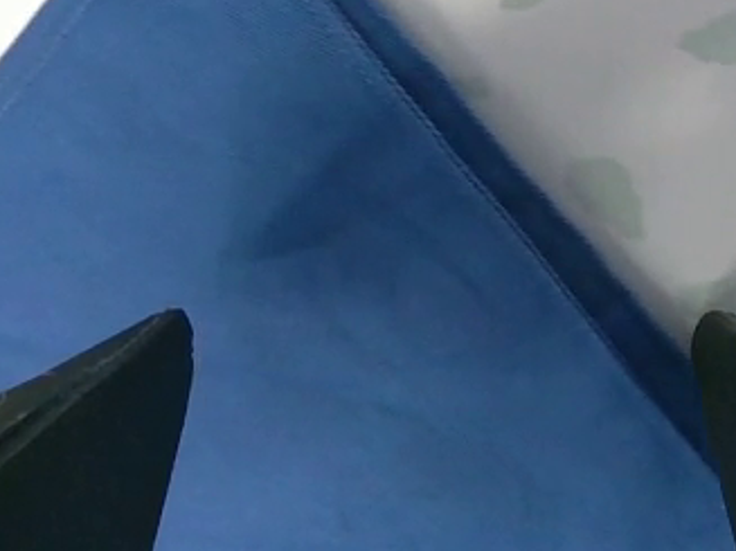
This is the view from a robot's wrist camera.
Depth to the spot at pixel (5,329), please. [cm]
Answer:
20 cm
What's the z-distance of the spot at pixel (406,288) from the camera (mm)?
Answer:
161 mm
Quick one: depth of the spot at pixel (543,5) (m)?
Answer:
0.13 m
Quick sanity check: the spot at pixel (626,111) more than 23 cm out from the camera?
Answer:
No
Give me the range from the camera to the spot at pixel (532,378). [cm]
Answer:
16 cm
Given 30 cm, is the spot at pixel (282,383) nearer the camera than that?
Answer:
Yes
